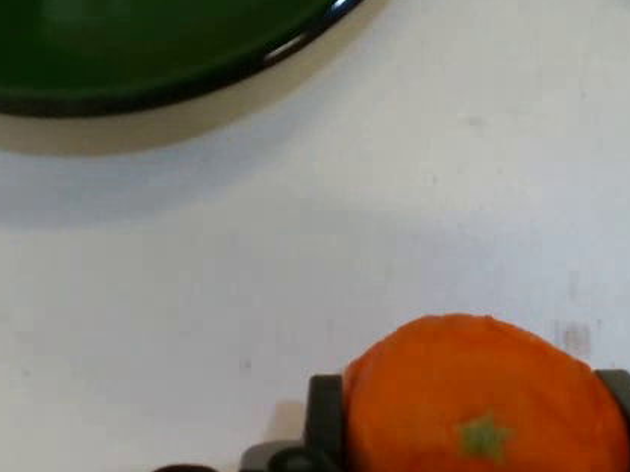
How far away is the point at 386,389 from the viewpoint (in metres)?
0.157

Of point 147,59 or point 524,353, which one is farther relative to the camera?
point 147,59

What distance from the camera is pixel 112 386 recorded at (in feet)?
0.824

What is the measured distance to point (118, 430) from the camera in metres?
0.249

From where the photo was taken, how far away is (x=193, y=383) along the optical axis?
0.819ft

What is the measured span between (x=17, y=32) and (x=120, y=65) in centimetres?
3.3

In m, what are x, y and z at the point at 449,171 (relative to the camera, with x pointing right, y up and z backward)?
(0.037, 0.018, -0.254)

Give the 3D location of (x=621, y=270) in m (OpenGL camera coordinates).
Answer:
(0.081, -0.009, -0.246)

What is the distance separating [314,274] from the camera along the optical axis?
0.252m

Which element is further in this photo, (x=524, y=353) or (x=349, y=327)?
(x=349, y=327)

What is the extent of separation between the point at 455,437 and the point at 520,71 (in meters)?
0.139

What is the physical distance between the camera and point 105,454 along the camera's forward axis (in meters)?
0.248

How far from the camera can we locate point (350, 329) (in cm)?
24.9

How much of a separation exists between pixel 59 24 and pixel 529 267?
0.148 metres

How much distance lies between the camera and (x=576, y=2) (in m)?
0.259

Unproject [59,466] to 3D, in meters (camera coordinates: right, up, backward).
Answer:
(-0.070, -0.063, -0.249)

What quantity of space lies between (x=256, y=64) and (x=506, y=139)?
7.3 cm

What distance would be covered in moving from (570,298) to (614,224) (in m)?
0.023

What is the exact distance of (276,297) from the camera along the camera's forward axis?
0.826 feet

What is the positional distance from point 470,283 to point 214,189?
7.6 cm
